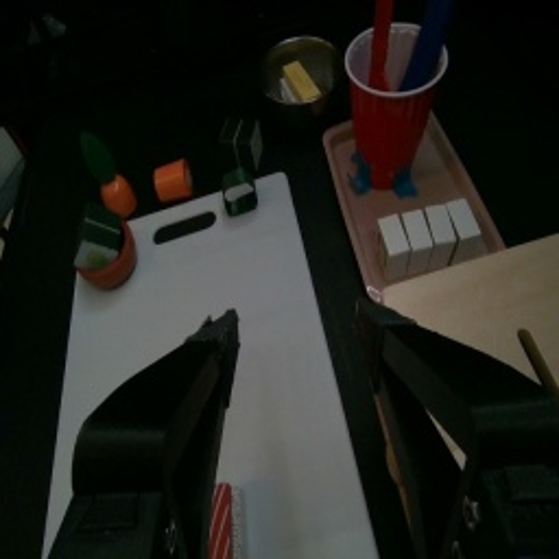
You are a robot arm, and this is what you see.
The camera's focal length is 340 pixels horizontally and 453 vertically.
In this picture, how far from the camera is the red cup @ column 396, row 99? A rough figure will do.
By my estimate, the red cup @ column 396, row 99 is 327 mm from the camera.
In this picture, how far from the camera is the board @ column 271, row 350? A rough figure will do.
By my estimate, the board @ column 271, row 350 is 344 mm from the camera.
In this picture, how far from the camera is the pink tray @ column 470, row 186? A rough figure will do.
By my estimate, the pink tray @ column 470, row 186 is 392 mm from the camera.
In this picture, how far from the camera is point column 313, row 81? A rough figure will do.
By my estimate, point column 313, row 81 is 491 mm from the camera.
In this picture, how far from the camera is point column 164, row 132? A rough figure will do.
By my estimate, point column 164, row 132 is 538 mm from the camera.
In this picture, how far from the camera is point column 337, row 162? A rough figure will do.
By my estimate, point column 337, row 162 is 452 mm from the camera.
